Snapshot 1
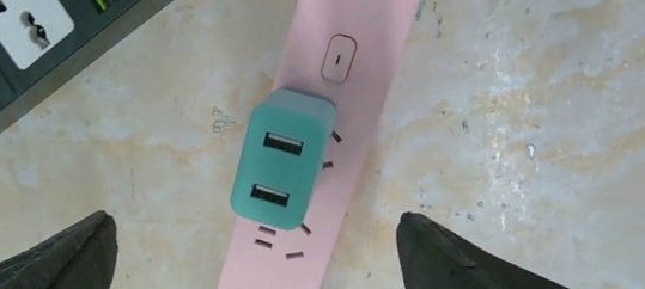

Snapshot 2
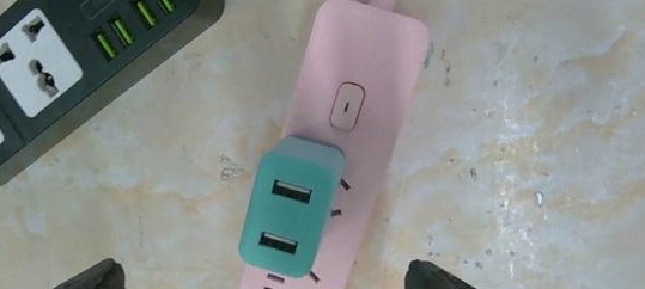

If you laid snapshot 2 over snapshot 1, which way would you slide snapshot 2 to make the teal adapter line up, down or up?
up
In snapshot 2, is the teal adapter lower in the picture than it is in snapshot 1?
yes
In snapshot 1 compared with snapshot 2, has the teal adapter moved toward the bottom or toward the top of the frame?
toward the top
